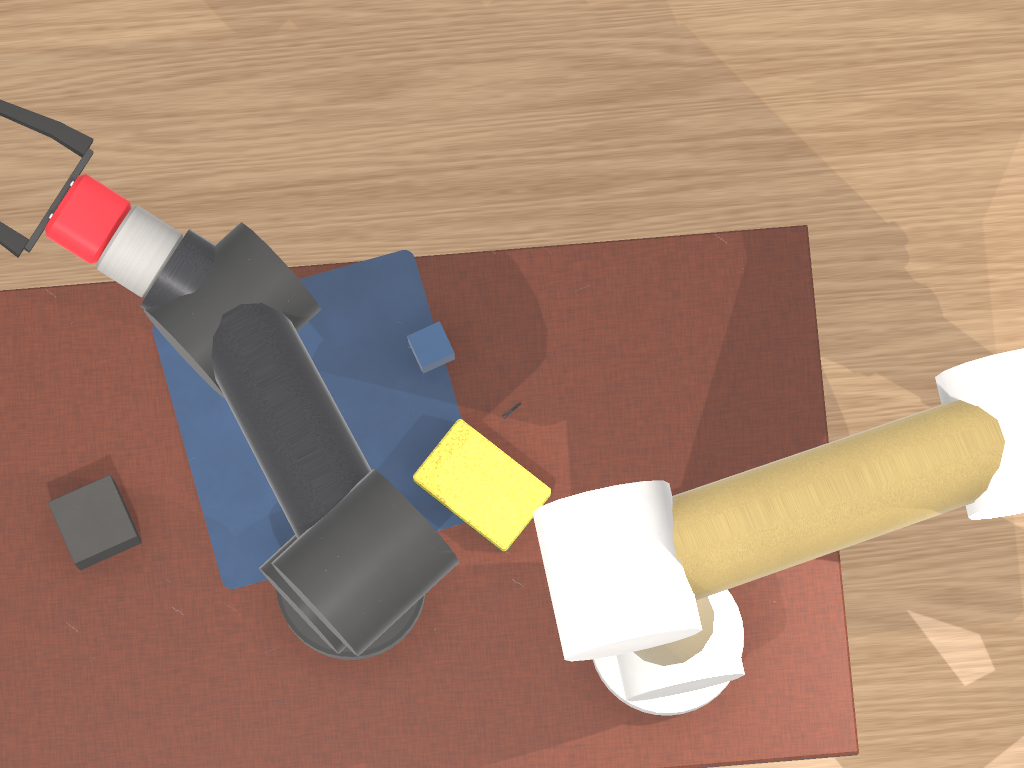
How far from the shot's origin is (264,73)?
4.398 m

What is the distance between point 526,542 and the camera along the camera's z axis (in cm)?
367.5

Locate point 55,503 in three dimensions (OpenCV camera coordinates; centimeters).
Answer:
(-42.4, 11.1, 363.0)

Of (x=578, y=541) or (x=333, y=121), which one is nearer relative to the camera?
(x=578, y=541)

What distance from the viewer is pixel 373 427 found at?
369.3cm

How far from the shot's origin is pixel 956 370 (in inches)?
124.01

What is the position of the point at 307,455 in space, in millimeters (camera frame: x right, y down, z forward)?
(-171, 60, 3276)

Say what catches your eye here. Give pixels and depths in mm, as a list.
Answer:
- cube [431, 347]: 3672 mm
- box [94, 522]: 3627 mm

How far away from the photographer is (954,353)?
4342 mm

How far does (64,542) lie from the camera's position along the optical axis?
3.676 metres

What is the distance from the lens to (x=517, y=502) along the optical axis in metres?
3.652

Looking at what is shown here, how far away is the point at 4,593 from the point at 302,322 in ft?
1.474

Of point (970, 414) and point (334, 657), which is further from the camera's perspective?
point (334, 657)

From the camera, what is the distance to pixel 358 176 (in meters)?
4.377

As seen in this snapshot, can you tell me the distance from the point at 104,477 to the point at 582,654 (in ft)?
2.506

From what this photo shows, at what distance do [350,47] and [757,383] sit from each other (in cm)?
89.8

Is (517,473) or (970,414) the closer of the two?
(970,414)

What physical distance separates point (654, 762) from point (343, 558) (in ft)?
1.845
